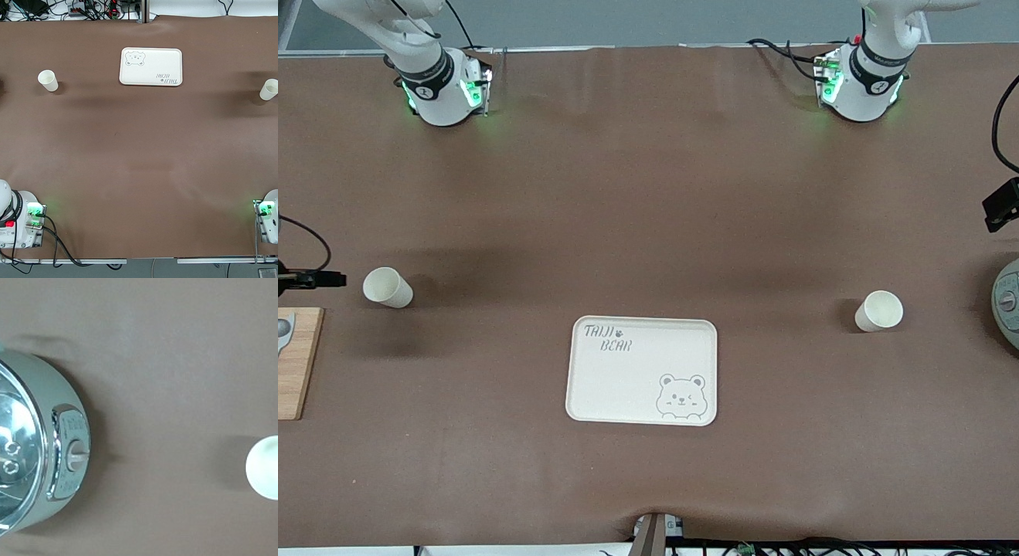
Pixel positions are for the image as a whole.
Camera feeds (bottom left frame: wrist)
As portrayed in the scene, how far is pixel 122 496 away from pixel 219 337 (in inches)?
10.46

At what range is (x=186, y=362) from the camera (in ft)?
1.975

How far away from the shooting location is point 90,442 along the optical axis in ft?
1.987

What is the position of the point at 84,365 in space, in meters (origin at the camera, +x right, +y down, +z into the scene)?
(-0.073, -0.072, 0.647)

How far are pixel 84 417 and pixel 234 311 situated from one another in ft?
0.804

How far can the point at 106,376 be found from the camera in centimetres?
63.8

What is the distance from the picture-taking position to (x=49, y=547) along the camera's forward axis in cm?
67.4

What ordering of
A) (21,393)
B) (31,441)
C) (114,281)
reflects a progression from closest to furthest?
(21,393) < (31,441) < (114,281)

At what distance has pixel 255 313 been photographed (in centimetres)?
57.2

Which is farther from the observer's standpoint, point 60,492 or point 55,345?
point 55,345

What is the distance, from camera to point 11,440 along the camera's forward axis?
0.602m

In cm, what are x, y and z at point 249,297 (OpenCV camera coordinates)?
(14.7, -16.0, 57.4)

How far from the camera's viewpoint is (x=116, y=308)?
630mm

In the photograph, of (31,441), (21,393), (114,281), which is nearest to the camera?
(21,393)

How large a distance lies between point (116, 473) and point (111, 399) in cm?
10.7

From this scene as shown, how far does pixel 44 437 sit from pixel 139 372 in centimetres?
17.1

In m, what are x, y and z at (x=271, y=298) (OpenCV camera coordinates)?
(0.175, -0.158, 0.565)

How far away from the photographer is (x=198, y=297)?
0.595 metres

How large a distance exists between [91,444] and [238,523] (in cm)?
24.1

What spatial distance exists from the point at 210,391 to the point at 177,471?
0.121m

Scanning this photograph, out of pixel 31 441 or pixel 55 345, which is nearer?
pixel 31 441

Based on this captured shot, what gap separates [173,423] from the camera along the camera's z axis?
2.000 feet

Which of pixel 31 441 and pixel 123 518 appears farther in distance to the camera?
pixel 123 518
